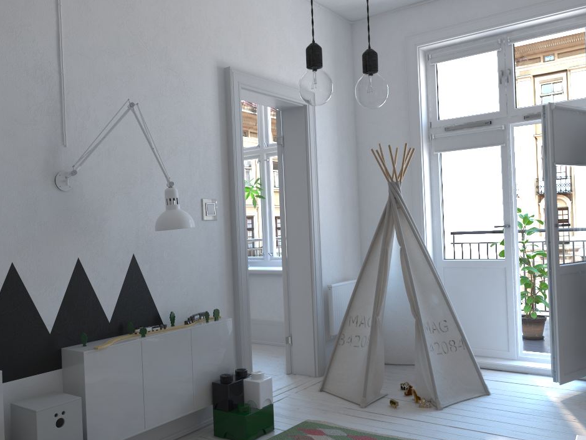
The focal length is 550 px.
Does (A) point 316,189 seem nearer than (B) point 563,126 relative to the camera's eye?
No

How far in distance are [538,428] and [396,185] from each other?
1.77 meters

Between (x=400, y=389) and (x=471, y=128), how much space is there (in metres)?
2.10

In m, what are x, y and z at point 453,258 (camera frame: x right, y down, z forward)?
(1.31, 0.31, 4.50)

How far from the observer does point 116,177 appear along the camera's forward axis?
112 inches

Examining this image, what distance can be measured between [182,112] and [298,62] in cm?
131

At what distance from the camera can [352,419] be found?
3228 millimetres

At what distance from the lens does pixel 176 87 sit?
320 centimetres

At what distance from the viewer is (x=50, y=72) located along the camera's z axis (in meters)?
2.58

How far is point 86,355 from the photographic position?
8.07 ft

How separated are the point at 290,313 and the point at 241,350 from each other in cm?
89

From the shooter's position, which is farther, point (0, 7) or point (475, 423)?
point (475, 423)

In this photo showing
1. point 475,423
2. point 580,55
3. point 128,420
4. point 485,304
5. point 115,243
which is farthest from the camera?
point 485,304

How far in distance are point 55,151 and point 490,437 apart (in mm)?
2599

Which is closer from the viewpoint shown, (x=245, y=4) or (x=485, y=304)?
(x=245, y=4)

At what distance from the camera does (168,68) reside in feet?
10.4

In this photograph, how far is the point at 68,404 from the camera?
2.29 meters

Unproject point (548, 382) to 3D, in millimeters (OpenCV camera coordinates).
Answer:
(1766, 1121, 3789)

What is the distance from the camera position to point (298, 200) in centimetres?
424

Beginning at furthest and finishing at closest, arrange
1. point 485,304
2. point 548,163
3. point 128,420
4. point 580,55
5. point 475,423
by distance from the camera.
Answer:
point 485,304 > point 580,55 > point 548,163 > point 475,423 > point 128,420

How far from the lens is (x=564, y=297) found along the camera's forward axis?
356cm

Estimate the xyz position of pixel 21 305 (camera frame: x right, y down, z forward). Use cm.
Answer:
(-118, 37, 241)

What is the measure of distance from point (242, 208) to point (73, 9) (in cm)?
146
